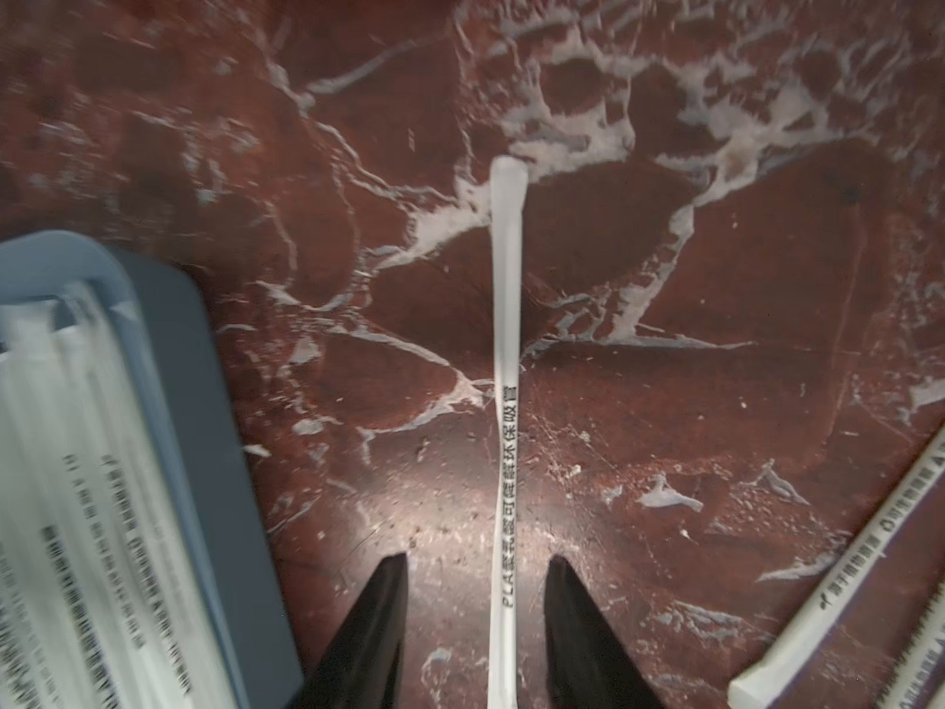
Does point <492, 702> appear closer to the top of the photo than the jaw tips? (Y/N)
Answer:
N
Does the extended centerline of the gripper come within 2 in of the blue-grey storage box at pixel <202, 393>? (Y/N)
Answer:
N
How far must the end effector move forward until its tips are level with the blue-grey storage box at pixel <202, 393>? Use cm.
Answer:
8
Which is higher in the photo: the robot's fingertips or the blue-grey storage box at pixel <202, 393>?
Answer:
the blue-grey storage box at pixel <202, 393>
